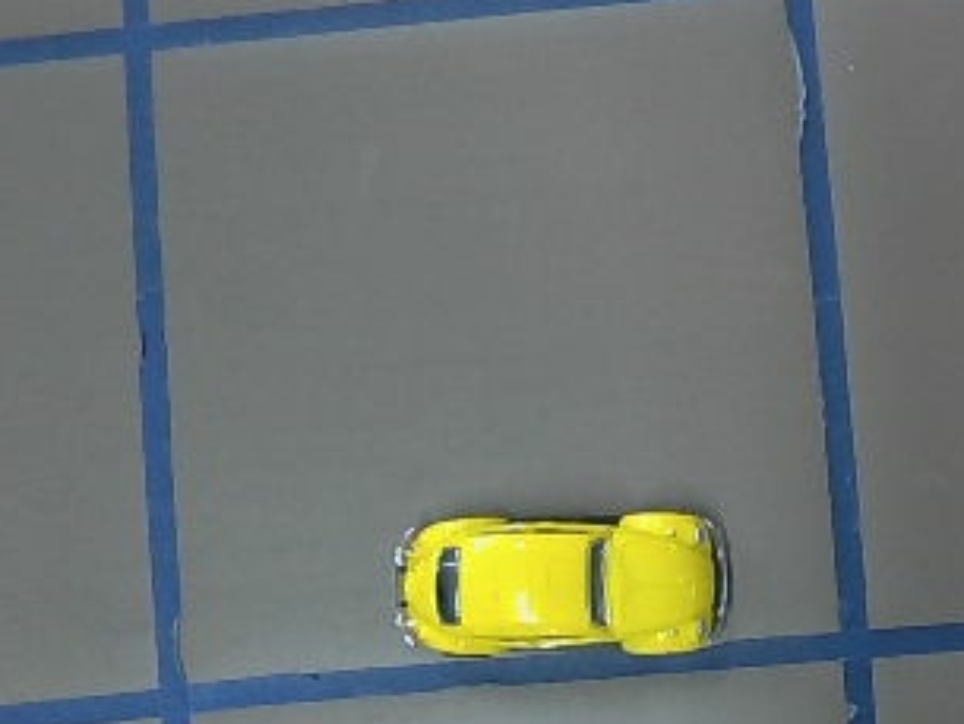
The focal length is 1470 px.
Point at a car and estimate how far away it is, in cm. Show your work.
Location: (491, 586)
Opposite edges: (399, 587), (727, 582)
Span in the image = √((727 − 399)² + (587 − 582)²) = 328 px
True span ≈ 11.1 cm
Depth = focal length × true span ÷ span in the image = 1470 × 11.1 ÷ 328 = 49.7 cm
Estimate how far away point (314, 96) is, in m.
0.528
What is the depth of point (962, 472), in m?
0.511
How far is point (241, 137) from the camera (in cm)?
52.9
